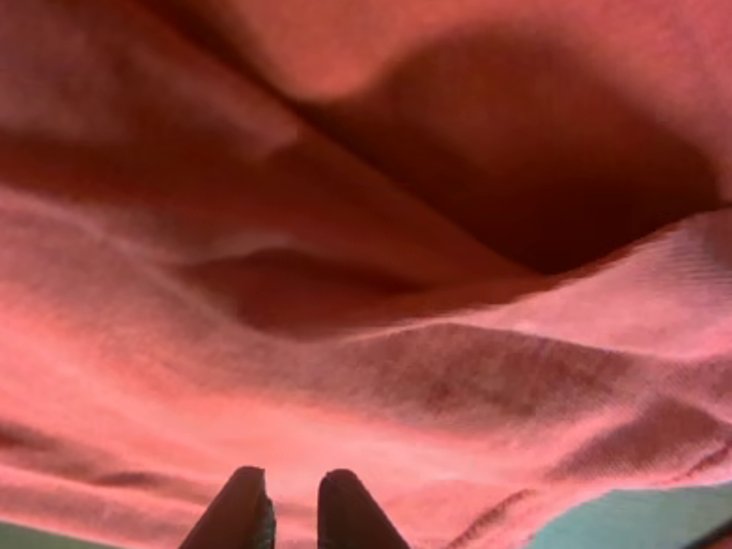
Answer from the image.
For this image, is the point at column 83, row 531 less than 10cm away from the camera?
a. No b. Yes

a. No

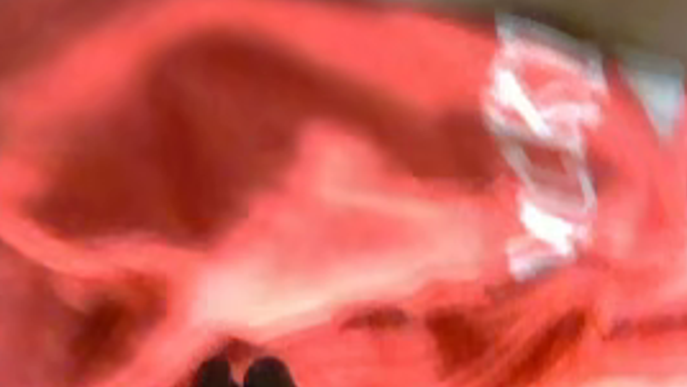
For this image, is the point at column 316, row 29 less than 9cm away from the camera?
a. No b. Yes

a. No

